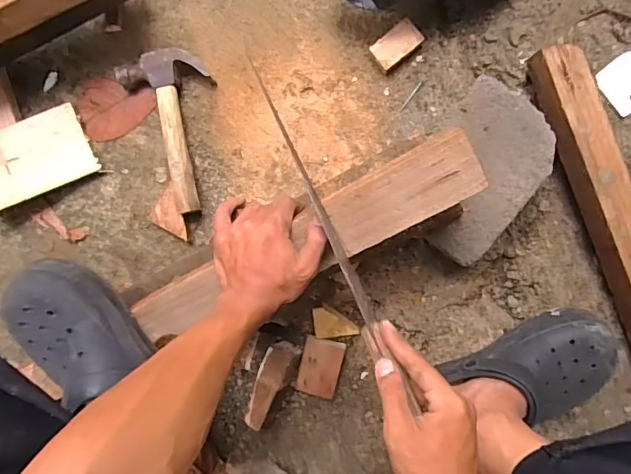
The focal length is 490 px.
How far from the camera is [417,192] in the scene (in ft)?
1.494

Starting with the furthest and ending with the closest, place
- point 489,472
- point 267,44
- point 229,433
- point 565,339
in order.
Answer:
point 229,433
point 267,44
point 565,339
point 489,472

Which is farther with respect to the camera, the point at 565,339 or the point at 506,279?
the point at 506,279

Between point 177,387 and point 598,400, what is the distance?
58.1 cm

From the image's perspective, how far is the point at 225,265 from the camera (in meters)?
0.490

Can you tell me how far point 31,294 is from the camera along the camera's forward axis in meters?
0.486

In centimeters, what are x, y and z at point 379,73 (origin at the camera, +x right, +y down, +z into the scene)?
(8.4, -21.7, 65.4)

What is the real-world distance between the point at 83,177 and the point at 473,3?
581 millimetres

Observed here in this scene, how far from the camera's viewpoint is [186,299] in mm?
544

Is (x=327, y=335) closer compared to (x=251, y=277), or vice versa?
(x=251, y=277)

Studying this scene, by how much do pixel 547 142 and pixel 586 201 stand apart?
0.352ft

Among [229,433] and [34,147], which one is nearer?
[34,147]

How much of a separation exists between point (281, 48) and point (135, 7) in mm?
210

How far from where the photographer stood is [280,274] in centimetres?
46.8

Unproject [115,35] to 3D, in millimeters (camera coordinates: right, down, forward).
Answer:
(-276, -277, 676)

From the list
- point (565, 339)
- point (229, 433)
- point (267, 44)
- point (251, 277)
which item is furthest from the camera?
point (229, 433)

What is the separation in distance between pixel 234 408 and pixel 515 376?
0.404m

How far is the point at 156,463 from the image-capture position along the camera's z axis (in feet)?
0.959

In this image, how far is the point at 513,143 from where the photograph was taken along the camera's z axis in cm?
56.9

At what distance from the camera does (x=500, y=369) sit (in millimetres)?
588

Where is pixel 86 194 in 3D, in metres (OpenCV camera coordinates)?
(-0.329, -0.061, 0.703)

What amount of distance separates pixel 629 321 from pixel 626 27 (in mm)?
369

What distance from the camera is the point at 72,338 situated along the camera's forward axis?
507 millimetres
